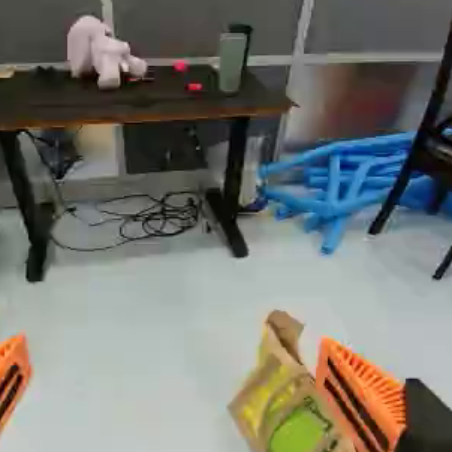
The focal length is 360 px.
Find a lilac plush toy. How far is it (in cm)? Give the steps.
Pixel: (104, 53)
Opposite edges: (70, 28), (120, 80)
Size in the image = √((120 - 70)² + (80 - 28)²) = 72 px
True size ≈ 26.3 cm
Distance from the camera = focal length × true size / size in the image = 360 × 26.3 / 72 = 131.5 cm
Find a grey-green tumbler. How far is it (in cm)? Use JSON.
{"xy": [234, 57], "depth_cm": 119.6}
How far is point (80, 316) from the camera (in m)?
1.336
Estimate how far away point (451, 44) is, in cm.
115.8
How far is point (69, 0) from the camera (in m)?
1.353
